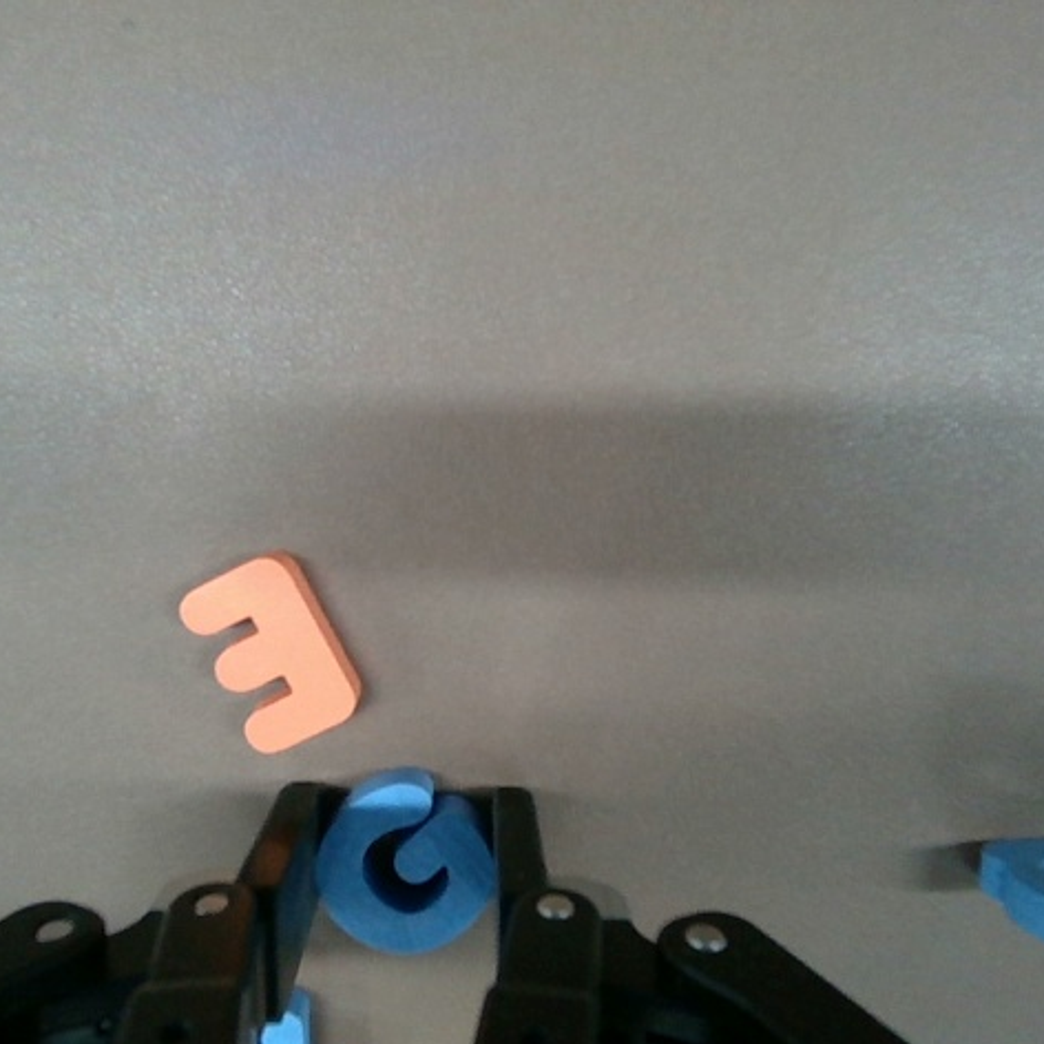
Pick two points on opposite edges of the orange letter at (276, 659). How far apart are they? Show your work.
True size ≈ 3.1 cm
Edge pixels: (229, 572), (317, 733)
Size in pixels = sqrt((317 - 229)^2 + (733 - 572)^2) = 183 px
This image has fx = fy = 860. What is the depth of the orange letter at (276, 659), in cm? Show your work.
Distance from the camera = focal length * true size / size in pixels = 860 * 3.1 / 183 = 14.6 cm
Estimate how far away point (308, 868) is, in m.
0.15
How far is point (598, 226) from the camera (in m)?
0.14
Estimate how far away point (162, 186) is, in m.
0.14
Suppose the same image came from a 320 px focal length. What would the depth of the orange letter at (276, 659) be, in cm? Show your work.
Distance from the camera = focal length * true size / size in pixels = 320 * 3.1 / 183 = 5.4 cm
